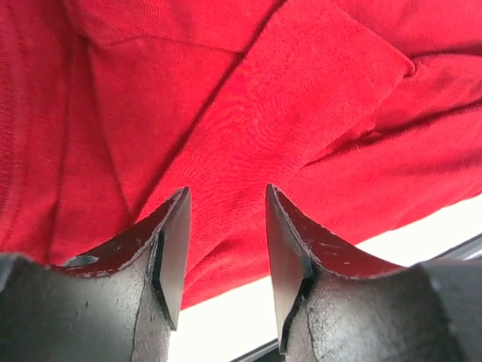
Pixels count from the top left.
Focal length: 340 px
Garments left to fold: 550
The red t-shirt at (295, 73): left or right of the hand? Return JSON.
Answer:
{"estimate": "right"}
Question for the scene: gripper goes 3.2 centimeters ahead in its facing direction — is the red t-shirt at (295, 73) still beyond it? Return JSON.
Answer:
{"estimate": true}
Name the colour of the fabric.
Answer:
Bright red
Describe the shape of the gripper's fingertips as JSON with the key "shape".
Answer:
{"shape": "tapered"}
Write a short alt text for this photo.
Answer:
Two dark gripper fingers hover over a rumpled red garment on a white surface.
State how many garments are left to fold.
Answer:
550 garments
